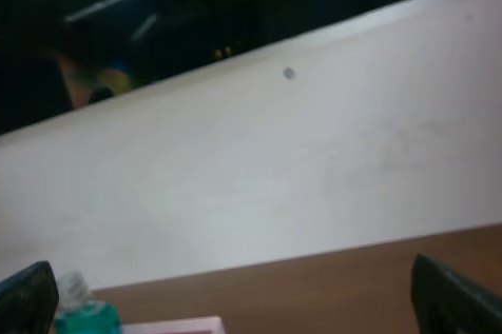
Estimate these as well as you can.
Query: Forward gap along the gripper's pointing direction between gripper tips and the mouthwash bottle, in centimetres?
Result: 19.1 centimetres.
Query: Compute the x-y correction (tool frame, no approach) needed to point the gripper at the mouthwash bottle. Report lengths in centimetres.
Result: Left by 14.7 centimetres, down by 24.7 centimetres.
